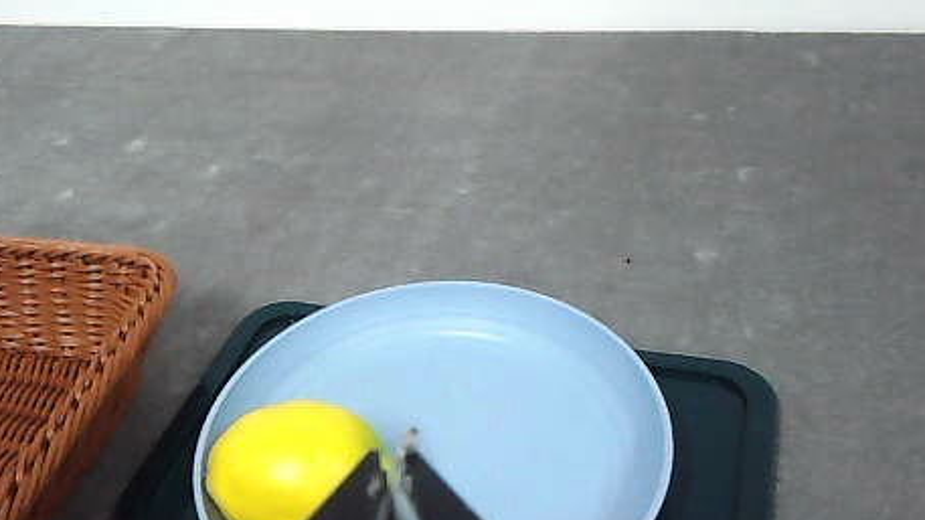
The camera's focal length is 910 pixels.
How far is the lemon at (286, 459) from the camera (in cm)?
34.8
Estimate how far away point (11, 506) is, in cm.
34.7
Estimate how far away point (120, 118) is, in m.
0.724
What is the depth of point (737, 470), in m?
0.379
